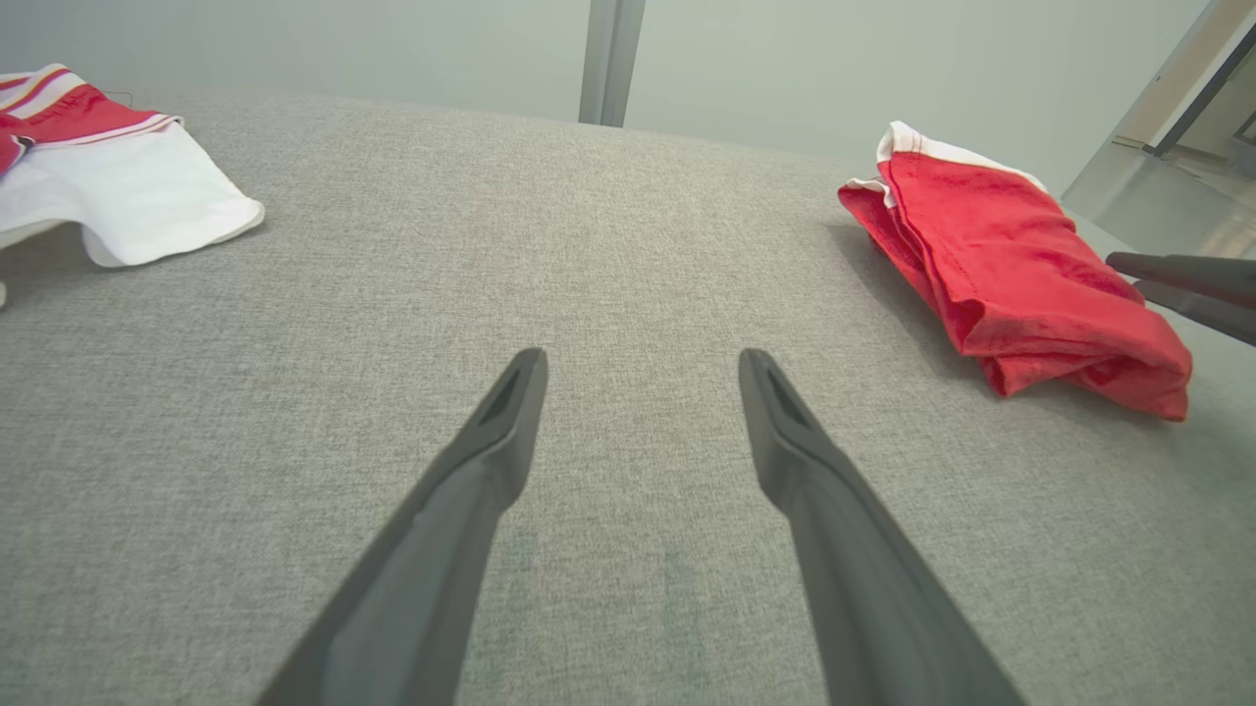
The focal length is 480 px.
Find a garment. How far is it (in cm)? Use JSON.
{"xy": [1044, 315], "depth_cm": 20.5}
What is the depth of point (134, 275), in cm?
17.8
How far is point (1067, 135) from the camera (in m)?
0.886
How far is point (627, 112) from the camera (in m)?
0.720
